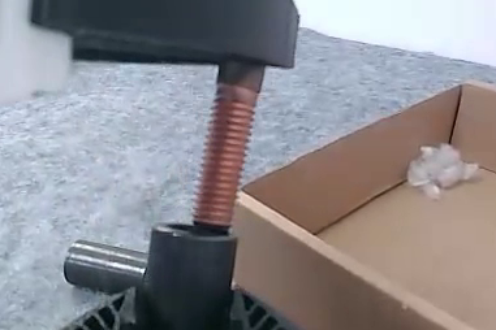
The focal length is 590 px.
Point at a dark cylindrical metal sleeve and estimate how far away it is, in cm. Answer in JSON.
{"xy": [184, 298], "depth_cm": 11.1}
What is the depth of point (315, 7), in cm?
43.1
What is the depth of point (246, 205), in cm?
18.5
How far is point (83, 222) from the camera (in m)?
0.256
